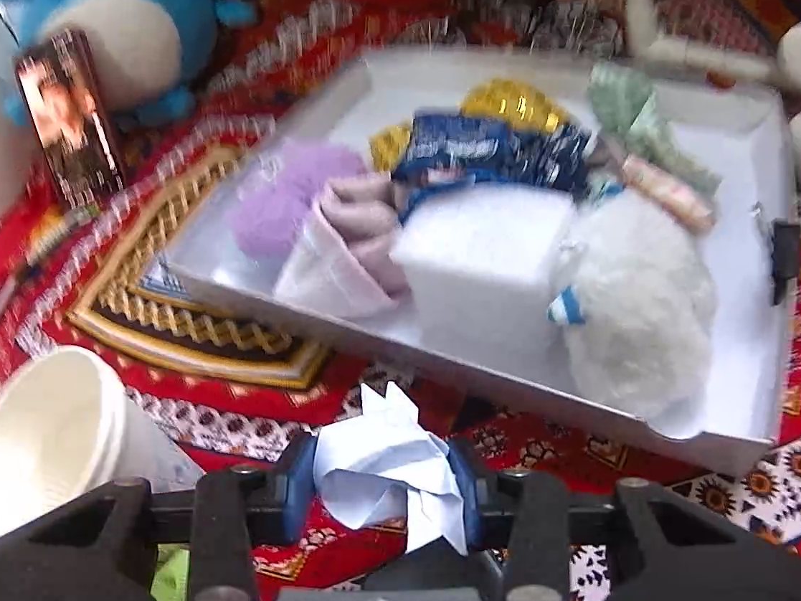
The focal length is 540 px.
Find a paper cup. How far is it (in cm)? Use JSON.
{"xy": [49, 427], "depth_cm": 18.1}
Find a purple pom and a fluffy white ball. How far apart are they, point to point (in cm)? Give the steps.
Purple pom: pixel (280, 197), depth ~ 27.2 cm
Fluffy white ball: pixel (638, 319), depth ~ 16.4 cm
Gap in the image plane ~ 15.2 cm
Depth gap = 27.2 - 16.4 = 10.8 cm
Distance = sqrt(gap in the image plane**2 + depth gap**2) = sqrt(15.2**2 + 10.8**2) = 18.6 cm
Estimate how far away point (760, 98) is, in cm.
24.1
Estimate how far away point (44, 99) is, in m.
0.386
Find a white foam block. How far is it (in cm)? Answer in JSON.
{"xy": [480, 270], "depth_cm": 19.3}
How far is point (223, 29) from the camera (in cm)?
47.3
